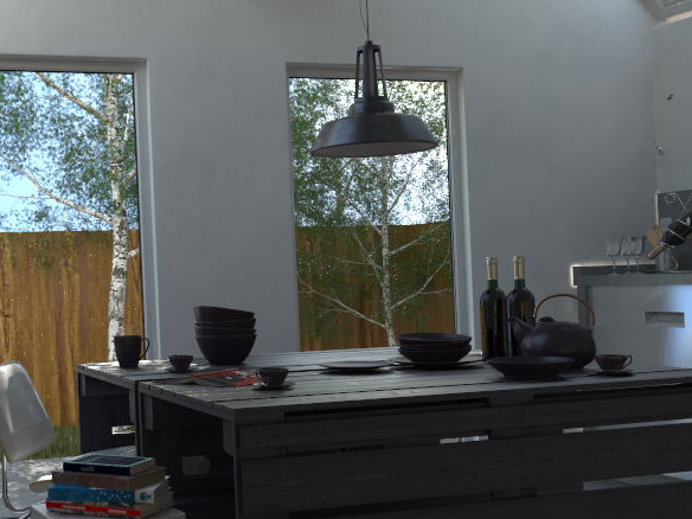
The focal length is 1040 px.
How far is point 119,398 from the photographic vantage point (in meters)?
3.85

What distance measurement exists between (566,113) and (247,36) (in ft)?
5.97

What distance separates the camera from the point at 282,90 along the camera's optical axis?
5.05 meters

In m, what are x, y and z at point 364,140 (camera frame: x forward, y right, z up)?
(3.44, 0.05, 0.38)

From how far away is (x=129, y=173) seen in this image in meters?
4.77

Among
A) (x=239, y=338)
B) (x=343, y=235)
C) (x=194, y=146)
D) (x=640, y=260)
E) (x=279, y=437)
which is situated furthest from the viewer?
(x=640, y=260)

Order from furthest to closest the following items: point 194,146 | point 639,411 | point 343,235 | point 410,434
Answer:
point 343,235 → point 194,146 → point 639,411 → point 410,434

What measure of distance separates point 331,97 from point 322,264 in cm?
83

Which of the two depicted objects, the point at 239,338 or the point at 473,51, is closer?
the point at 239,338

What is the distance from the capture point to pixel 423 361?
3391 millimetres

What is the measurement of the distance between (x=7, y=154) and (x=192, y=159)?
0.86 metres

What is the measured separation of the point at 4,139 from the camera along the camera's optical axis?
4.49m

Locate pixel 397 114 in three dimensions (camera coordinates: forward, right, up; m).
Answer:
(3.52, 0.16, 0.47)

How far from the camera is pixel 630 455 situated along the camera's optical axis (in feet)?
9.52

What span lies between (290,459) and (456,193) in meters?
3.28

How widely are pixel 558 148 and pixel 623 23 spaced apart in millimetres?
805

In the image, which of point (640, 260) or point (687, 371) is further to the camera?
point (640, 260)

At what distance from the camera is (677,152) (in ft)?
19.5

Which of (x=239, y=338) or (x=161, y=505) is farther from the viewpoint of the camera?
(x=239, y=338)

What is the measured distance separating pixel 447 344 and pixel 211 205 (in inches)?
72.4

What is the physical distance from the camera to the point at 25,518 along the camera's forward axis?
340cm

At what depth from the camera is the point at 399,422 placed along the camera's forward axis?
8.49 feet

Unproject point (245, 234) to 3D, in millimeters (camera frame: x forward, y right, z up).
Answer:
(4933, -473, 121)
